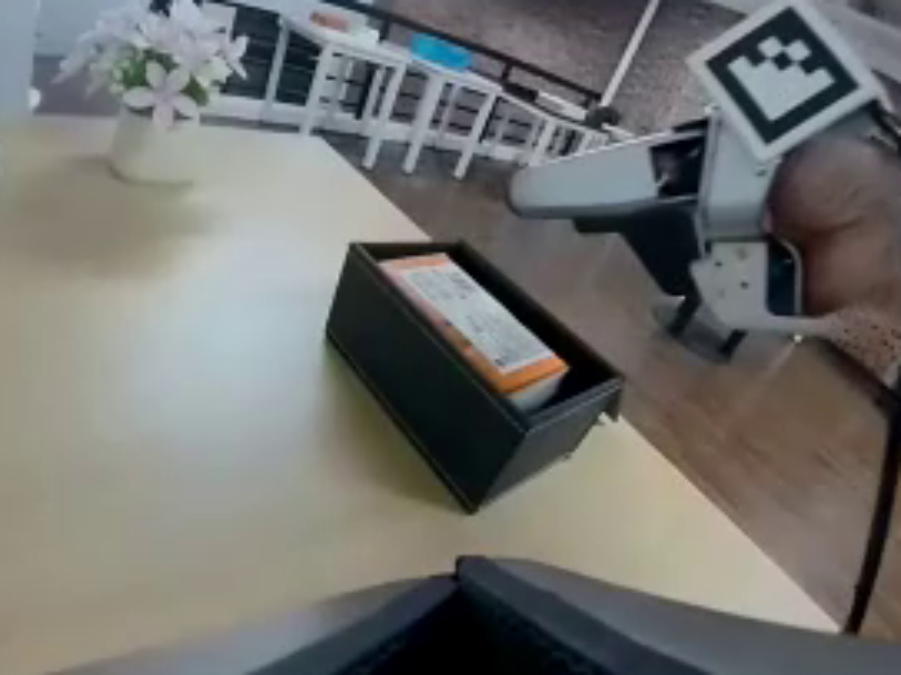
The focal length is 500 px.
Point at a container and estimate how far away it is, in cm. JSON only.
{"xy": [437, 410], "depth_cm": 33.6}
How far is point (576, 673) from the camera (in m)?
0.069
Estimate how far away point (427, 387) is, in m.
0.340
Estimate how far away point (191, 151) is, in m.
0.542
